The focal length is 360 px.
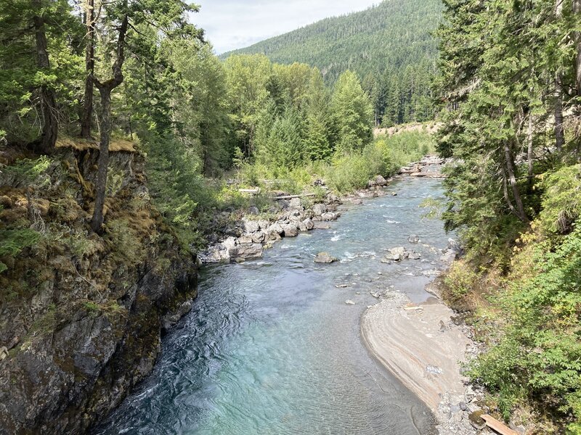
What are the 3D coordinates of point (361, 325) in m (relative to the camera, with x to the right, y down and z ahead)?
(3.26, 4.96, 16.58)

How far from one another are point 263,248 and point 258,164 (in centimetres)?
2350

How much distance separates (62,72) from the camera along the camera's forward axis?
1118 centimetres

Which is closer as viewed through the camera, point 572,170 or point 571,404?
point 571,404

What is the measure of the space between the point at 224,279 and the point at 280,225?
36.0 ft

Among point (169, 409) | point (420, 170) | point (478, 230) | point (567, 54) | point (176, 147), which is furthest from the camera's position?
point (420, 170)

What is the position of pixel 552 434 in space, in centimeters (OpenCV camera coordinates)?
(646, 536, 888)

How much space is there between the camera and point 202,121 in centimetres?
4244

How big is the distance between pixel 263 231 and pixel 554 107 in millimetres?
22838

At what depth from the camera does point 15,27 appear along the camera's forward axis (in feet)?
37.5

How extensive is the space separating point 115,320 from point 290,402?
657 centimetres

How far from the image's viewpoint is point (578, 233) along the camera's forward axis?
873 cm

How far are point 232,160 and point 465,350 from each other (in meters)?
44.0

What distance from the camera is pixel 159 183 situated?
20.9m

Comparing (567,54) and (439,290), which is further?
(439,290)

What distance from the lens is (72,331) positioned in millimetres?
10641

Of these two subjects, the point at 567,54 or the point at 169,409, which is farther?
the point at 169,409

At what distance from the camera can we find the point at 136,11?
11586 millimetres

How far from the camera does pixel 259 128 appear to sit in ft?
177

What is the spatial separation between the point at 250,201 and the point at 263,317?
2056 cm

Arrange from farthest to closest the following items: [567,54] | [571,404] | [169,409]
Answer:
[169,409] > [567,54] > [571,404]

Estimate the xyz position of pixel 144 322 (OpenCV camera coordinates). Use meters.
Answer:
(-5.93, 4.30, 14.66)

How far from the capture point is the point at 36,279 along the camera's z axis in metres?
9.84
